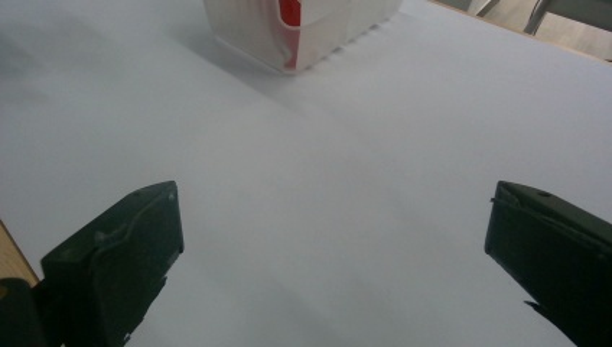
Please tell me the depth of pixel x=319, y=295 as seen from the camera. 17.8 centimetres
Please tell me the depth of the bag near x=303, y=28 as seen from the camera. 26.0 centimetres
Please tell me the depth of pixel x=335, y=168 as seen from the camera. 23.4 centimetres
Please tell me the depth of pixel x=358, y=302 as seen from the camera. 17.7 centimetres
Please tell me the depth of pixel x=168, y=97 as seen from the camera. 27.3 centimetres
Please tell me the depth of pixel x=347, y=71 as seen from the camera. 31.1 centimetres
